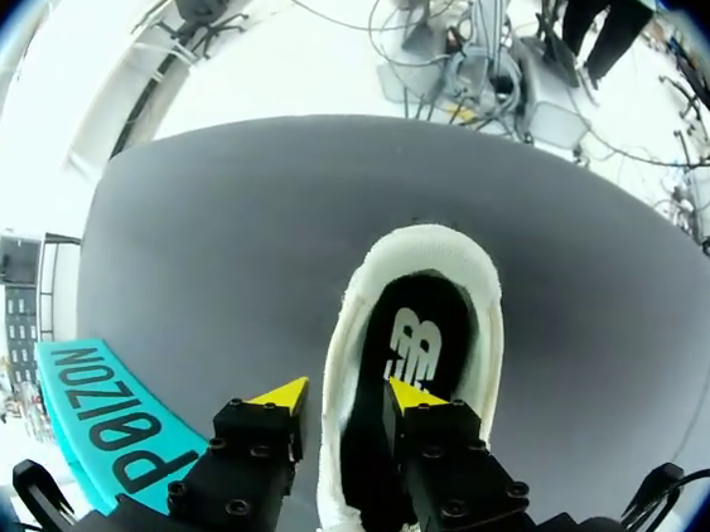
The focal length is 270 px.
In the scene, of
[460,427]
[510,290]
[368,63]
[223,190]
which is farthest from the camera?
[368,63]

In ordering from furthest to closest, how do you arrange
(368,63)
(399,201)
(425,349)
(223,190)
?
(368,63)
(223,190)
(399,201)
(425,349)

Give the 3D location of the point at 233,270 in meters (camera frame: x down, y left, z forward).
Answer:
(0.003, 0.113, 0.232)

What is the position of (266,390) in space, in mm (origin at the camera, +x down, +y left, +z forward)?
(109, 78, 208)

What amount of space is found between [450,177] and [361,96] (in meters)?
1.170

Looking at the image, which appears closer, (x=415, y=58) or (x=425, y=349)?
(x=425, y=349)

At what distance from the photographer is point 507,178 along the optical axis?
17.8 centimetres

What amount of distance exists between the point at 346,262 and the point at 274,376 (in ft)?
0.380

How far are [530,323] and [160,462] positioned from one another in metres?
0.355

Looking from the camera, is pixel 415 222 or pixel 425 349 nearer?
pixel 425 349

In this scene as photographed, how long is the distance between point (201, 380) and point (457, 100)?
1097 mm

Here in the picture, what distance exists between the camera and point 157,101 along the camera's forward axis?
1.724 metres

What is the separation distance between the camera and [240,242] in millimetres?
233

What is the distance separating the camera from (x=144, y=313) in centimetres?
27.0

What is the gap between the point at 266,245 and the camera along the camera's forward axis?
0.737 ft

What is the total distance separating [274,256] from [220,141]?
174mm

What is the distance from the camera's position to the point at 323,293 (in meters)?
0.206

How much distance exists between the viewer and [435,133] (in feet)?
0.650

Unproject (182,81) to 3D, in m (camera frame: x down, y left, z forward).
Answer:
(-1.754, 1.582, 1.634)

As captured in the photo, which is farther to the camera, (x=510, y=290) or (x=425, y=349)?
(x=510, y=290)

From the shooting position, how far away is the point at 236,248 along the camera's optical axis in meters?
0.234

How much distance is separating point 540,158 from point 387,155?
13.4 centimetres

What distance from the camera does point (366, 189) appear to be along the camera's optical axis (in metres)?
0.207
